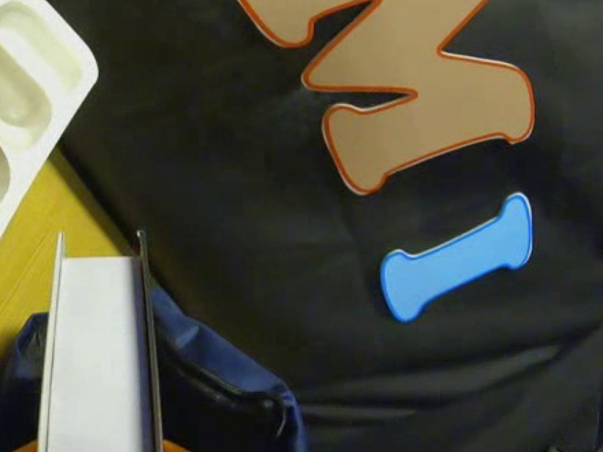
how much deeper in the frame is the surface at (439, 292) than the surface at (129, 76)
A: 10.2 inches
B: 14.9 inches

A

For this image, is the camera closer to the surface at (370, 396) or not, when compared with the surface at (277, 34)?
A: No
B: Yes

A

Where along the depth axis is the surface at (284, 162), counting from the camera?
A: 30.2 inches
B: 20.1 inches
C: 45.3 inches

B

